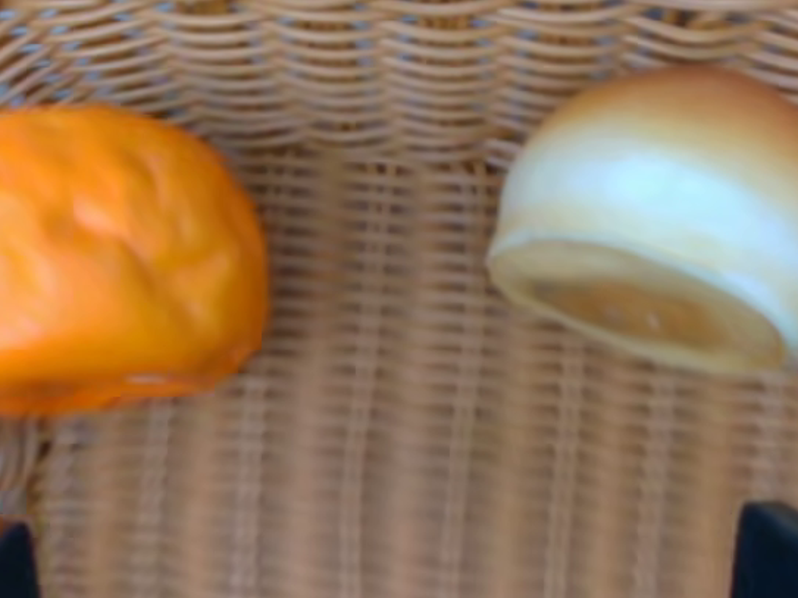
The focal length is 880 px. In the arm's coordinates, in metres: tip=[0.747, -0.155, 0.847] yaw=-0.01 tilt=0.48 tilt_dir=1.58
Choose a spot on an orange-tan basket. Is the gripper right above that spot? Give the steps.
Orange-tan basket: at (371, 460)
Spot straight below the gripper: (377, 489)
Error right in the picture ≈ -0.001 m
Error up in the picture ≈ 0.007 m
Picture right, in the arm's axes = (cos(yaw), sin(yaw)) = (cos(-0.01), sin(-0.01)) = (1.000, -0.010)
Picture up, in the arm's axes = (-sin(yaw), cos(yaw)) = (0.010, 1.000)
Move = error right · picture right + error up · picture up = -0.001 · (1.000, -0.010) + 0.007 · (0.010, 1.000) = (-0.001, 0.007) m
Goal = tip + move = (0.747, -0.155) + (-0.001, 0.007) = (0.746, -0.148) m
Distance to move = √((-0.001)² + 0.007²) = 0.007 m
Lined up (within 0.02 m)? 0.007 < 0.02, so yes
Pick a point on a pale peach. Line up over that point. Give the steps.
Pale peach: at (665, 216)
Spot straight below the gripper: (377, 489)
Error right in the picture ≈ 0.052 m
Error up in the picture ≈ 0.055 m
Picture right, in the arm's axes = (cos(yaw), sin(yaw)) = (cos(-0.01), sin(-0.01)) = (1.000, -0.010)
Picture up, in the arm's axes = (-sin(yaw), cos(yaw)) = (0.010, 1.000)
Move = error right · picture right + error up · picture up = 0.052 · (1.000, -0.010) + 0.055 · (0.010, 1.000) = (0.053, 0.054) m
Goal = tip + move = (0.747, -0.155) + (0.053, 0.054) = (0.800, -0.101) m
Distance to move = √(0.053² + 0.054²) = 0.076 m
Lined up to begin with (within 0.02 m)? 0.076 ≥ 0.02, so no
